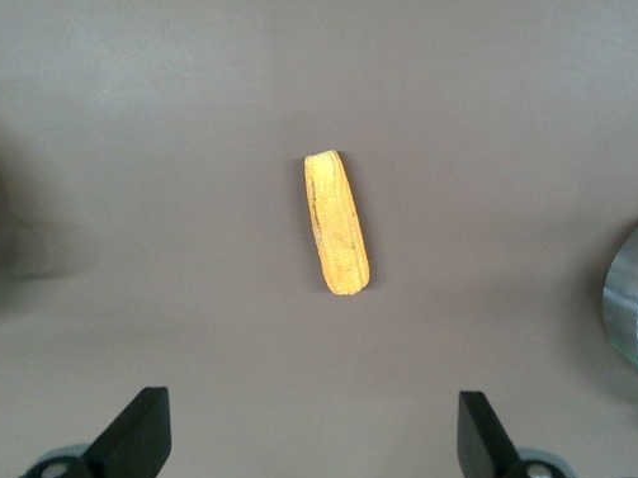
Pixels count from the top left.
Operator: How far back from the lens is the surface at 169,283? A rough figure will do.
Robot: approximately 584 mm
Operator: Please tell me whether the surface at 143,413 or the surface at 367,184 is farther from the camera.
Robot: the surface at 367,184
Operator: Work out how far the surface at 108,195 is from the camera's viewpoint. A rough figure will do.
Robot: approximately 565 mm
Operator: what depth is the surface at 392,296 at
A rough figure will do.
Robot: approximately 566 mm
